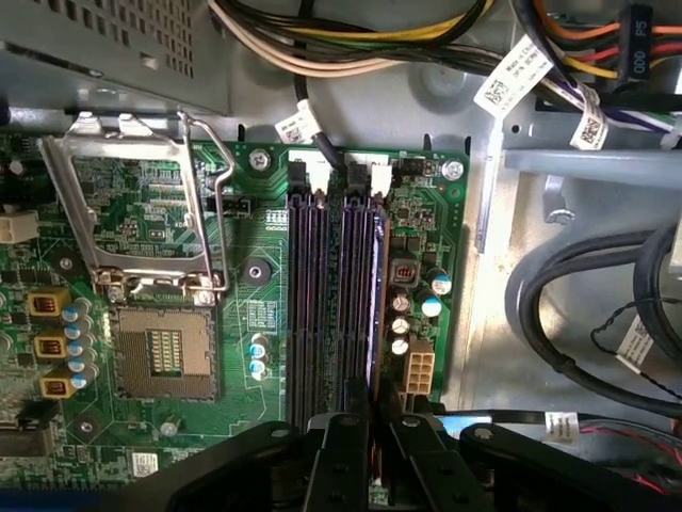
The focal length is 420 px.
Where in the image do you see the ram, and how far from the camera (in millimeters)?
(375, 309), 151 millimeters

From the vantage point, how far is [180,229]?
6.41 inches

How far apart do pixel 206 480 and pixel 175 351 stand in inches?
3.95

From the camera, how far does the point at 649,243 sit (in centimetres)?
15.7

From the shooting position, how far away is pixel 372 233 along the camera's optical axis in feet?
0.492

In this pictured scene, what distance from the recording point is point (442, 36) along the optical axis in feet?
0.473

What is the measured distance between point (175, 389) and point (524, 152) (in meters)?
0.165

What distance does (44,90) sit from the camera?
0.096 m

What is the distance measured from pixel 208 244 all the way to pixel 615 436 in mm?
211

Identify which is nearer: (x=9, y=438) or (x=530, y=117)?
(x=530, y=117)

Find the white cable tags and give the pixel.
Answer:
[514, 77]

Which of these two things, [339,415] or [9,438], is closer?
[339,415]

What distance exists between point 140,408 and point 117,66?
153mm

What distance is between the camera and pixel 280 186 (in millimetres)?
158

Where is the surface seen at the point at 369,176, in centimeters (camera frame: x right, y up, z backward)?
(0.9, 2.9, -14.5)

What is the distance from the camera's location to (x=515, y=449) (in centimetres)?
9.8

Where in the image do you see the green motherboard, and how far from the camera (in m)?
(128, 230), 0.162 m

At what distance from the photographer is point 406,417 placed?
0.123m

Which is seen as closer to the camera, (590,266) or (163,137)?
(163,137)

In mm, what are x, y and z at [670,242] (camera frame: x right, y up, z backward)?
(121, 7, -152)
